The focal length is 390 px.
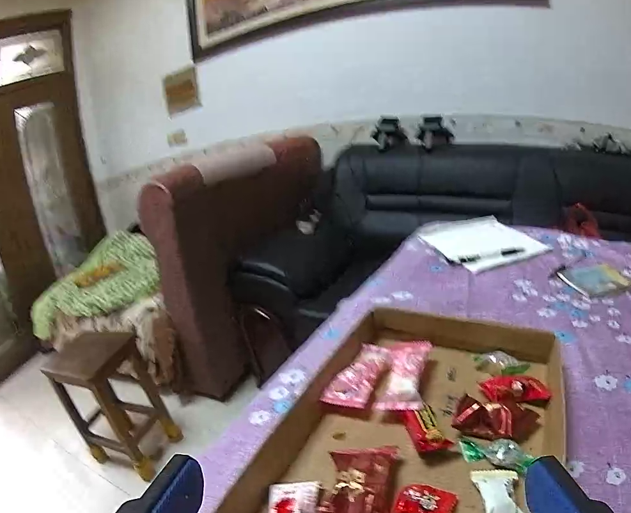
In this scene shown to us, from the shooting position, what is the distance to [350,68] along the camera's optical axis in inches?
70.35

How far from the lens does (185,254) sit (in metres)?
1.287

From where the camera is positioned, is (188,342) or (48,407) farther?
(48,407)

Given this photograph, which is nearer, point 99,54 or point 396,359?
point 396,359

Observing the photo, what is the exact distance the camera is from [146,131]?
2.562m

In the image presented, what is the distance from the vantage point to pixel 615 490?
186mm

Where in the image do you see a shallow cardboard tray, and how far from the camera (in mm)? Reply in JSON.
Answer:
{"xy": [559, 394], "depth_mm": 259}

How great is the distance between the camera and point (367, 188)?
167.9cm

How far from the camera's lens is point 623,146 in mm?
1282

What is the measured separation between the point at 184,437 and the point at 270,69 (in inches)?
72.44

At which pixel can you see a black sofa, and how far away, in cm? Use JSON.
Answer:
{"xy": [465, 189], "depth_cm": 147.5}

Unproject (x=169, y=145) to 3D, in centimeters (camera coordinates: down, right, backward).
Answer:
(-79.2, -100.0, -249.9)

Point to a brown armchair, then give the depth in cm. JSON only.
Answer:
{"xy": [222, 248], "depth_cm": 142.7}

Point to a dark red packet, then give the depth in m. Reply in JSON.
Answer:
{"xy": [360, 494], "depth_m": 0.222}

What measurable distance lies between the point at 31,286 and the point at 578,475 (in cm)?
325.2

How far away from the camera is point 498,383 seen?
301 millimetres

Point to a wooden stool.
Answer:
(109, 394)

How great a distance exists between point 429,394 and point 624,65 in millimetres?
1791

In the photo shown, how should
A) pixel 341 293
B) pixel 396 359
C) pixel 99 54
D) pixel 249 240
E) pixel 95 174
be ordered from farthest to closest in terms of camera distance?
pixel 95 174 → pixel 99 54 → pixel 249 240 → pixel 341 293 → pixel 396 359

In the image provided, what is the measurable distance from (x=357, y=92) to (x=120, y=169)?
2.005 m

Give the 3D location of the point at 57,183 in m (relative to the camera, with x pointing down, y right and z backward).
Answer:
(-0.692, -2.054, -2.620)

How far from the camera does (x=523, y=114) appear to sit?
4.891ft
